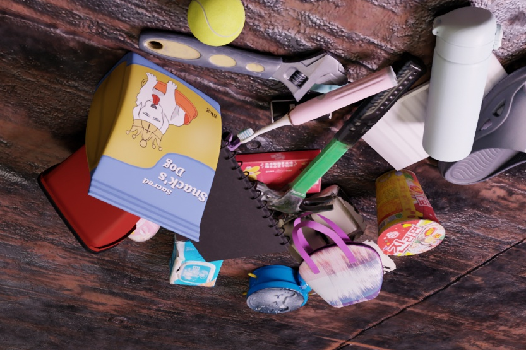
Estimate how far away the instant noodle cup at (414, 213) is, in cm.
91.1
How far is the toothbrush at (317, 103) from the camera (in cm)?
76.0
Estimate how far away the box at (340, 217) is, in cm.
100.6
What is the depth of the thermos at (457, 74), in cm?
73.0
